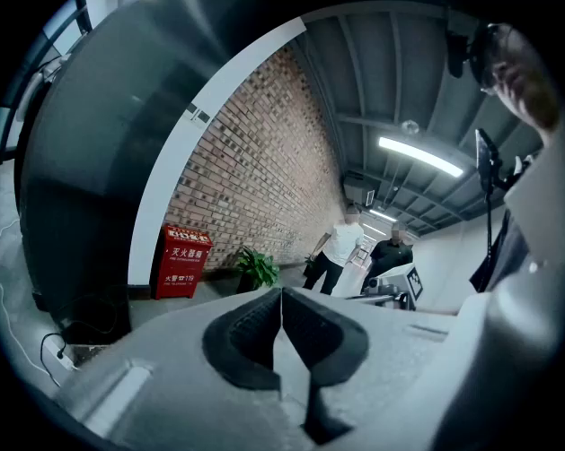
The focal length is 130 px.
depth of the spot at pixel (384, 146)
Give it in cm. 145.1 centimetres.
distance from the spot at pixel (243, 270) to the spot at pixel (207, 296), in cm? 46.4 centimetres.
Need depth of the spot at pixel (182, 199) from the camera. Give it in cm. 87.5 centimetres.
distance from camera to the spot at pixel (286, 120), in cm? 124.0 centimetres.
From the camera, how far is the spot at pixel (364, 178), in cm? 308.4 centimetres.
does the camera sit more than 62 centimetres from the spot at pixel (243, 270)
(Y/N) Y.
